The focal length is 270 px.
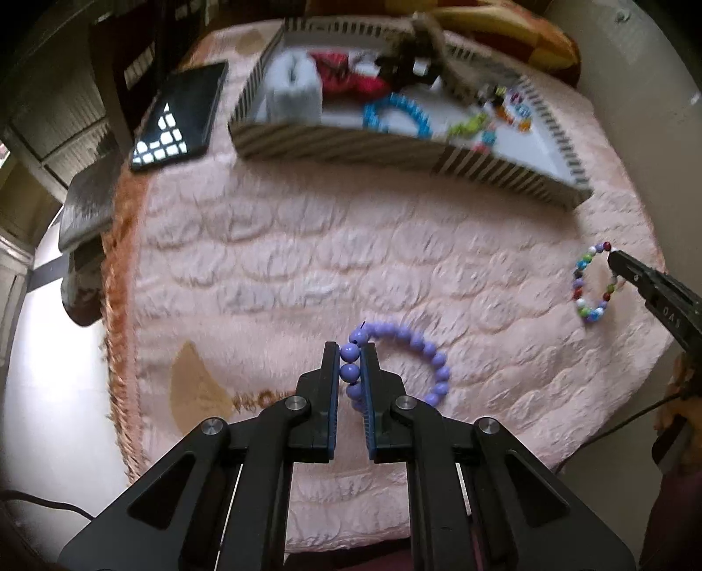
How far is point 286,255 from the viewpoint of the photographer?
0.157 meters

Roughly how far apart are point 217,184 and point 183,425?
154 millimetres

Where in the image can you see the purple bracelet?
[408,352]

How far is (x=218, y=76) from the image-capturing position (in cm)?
18.8

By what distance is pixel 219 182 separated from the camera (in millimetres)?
160

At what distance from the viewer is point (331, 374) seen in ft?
0.322

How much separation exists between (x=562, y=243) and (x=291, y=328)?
0.245 meters

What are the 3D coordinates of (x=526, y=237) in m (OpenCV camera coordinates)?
(0.147, -0.041, 0.185)

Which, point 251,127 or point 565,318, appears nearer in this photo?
point 251,127

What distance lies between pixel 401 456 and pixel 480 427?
0.081 feet

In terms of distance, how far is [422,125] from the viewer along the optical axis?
7.50 inches

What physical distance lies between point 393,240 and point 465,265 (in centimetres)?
5.2

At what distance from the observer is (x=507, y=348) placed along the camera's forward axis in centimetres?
15.6

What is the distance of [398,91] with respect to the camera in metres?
0.207

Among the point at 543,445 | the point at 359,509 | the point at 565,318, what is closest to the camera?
the point at 359,509

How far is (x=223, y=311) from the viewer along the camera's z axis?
0.141m

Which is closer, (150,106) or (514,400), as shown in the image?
(514,400)

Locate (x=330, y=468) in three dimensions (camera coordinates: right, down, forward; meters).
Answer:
(-0.009, 0.100, 0.126)
